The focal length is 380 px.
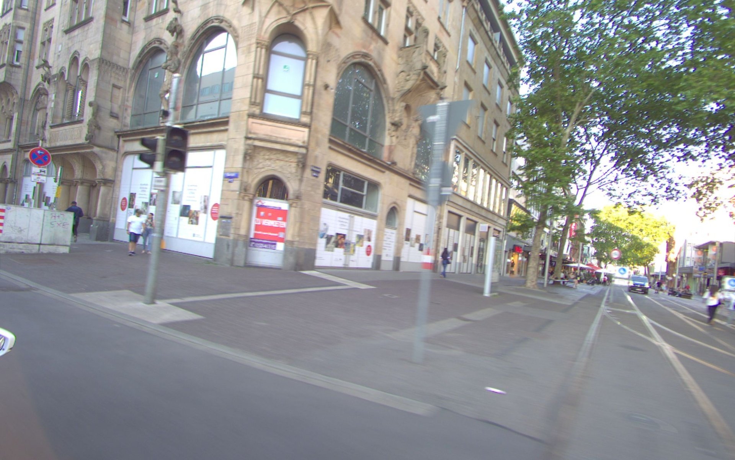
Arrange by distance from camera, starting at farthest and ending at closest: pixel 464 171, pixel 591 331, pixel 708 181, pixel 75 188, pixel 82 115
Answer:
pixel 708 181 → pixel 464 171 → pixel 75 188 → pixel 82 115 → pixel 591 331

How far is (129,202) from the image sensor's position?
714 inches

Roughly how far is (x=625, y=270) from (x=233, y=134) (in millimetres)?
21251

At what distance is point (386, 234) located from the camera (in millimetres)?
19418

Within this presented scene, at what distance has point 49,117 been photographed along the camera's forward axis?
2079 cm

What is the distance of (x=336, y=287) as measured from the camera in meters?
11.9

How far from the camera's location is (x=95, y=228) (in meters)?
18.4

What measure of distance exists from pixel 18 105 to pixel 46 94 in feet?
13.1

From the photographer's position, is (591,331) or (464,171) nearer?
(591,331)

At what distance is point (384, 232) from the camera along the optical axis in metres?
18.8

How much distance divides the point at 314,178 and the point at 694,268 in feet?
273

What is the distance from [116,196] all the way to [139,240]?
617cm

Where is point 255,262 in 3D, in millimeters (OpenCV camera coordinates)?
(-4182, 791, 13838)

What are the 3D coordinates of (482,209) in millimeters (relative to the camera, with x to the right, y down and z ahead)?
(9250, -2419, 30932)

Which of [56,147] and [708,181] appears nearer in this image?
[56,147]

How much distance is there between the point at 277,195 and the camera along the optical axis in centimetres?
2759

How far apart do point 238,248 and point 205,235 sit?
2.42m

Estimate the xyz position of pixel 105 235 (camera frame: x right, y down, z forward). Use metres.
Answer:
(-12.98, -0.24, 18.58)

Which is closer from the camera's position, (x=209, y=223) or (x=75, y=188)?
(x=209, y=223)

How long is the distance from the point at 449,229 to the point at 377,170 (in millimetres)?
10377

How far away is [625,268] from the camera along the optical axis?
2109cm

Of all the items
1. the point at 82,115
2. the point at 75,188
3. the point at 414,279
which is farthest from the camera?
the point at 75,188

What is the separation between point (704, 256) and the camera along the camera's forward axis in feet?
225
